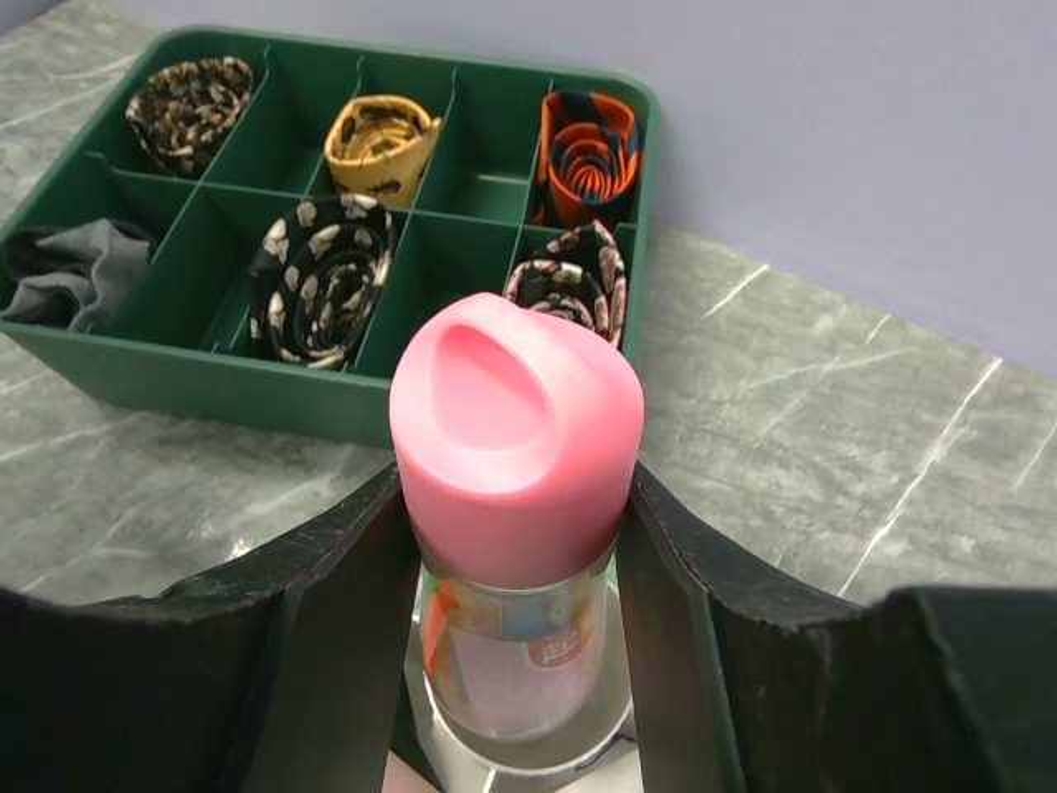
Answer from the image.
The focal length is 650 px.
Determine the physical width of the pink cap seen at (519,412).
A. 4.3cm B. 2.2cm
A
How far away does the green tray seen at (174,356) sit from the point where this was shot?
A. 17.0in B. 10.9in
B
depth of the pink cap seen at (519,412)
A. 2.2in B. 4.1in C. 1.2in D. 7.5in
B
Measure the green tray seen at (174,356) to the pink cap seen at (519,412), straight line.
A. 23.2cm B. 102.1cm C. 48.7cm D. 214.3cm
A
